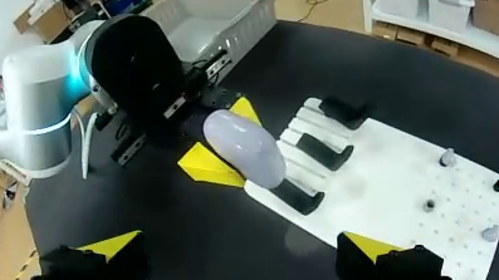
For the case @ x=243, y=148, the width is 27 mm.
A string stretched from the black cases @ x=299, y=196 to the case @ x=243, y=148 would measure 143 mm.
Judging from the image, the case @ x=243, y=148 is about 58 mm long.
